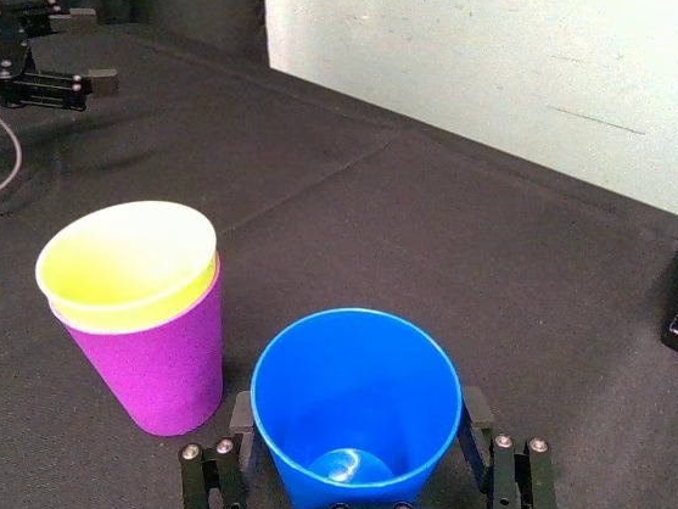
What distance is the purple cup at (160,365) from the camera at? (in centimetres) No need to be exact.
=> 18 centimetres
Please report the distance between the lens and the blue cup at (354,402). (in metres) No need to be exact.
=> 0.20 metres
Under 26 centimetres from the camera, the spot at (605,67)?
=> no
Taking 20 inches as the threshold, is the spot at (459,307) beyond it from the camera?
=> no
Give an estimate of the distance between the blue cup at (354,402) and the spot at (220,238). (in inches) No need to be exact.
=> 7 inches
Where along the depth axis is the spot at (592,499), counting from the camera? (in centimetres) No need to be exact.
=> 20 centimetres
